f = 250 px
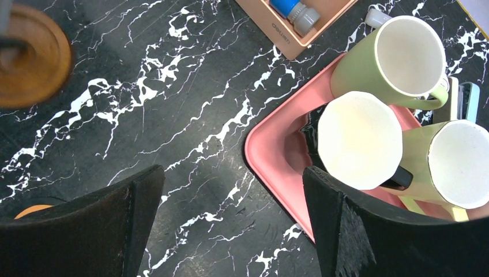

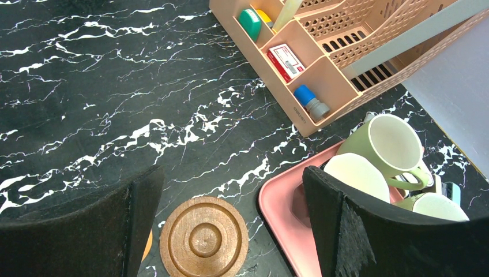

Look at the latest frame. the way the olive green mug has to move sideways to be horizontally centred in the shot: left.
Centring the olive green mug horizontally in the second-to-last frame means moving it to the left.
